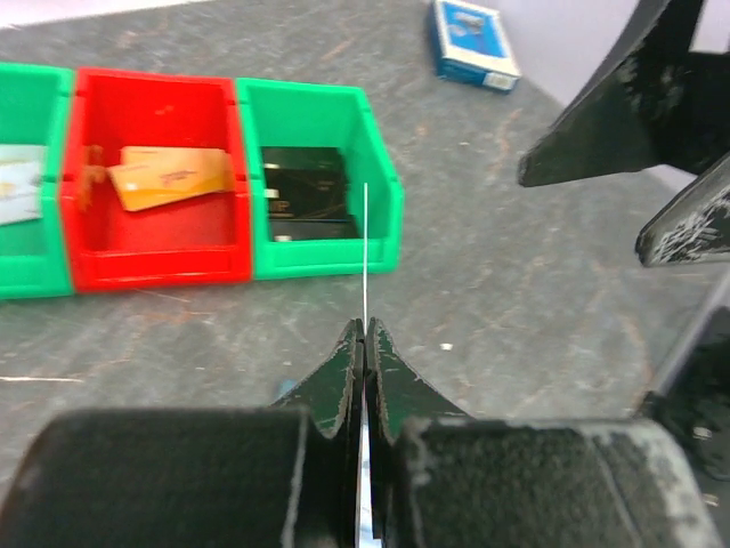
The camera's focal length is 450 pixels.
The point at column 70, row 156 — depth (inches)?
I'd say 11.9in.
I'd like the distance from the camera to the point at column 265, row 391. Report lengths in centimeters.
Roughly 32.6cm from the viewpoint.
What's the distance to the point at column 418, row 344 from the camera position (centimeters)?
About 38.0cm from the camera.
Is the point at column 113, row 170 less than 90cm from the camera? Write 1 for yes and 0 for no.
1
